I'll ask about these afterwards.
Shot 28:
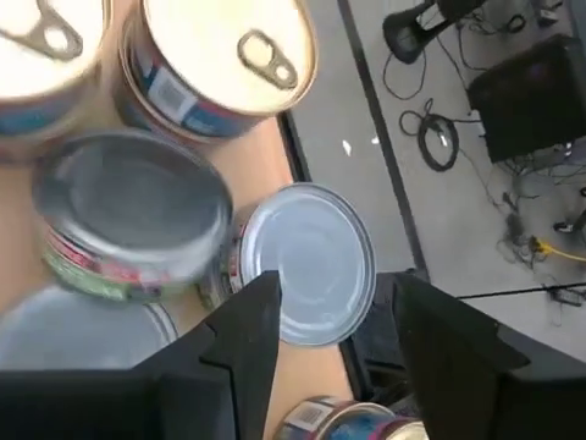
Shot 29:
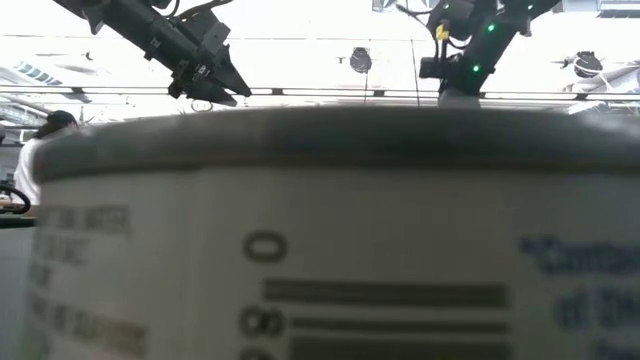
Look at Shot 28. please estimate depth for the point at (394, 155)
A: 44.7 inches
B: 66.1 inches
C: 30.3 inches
B
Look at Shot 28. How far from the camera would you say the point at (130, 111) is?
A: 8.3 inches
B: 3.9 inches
A
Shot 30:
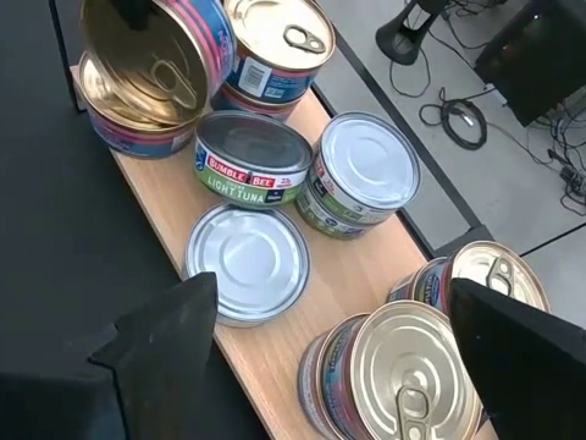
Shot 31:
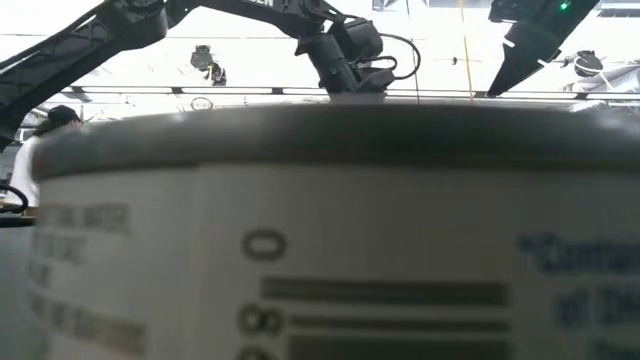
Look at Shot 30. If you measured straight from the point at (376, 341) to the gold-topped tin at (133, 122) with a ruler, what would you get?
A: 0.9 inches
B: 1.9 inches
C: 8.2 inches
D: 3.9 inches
C
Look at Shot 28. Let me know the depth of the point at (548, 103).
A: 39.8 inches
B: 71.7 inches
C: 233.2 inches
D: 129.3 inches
B
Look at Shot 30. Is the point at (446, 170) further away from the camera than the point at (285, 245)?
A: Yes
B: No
A
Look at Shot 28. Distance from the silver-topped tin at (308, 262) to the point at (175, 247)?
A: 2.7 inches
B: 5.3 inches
A
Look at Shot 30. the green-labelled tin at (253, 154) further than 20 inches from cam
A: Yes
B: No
B
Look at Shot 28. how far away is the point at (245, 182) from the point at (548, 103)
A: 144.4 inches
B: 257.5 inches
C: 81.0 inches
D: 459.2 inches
C
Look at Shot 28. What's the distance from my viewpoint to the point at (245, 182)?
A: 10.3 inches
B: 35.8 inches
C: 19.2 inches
A
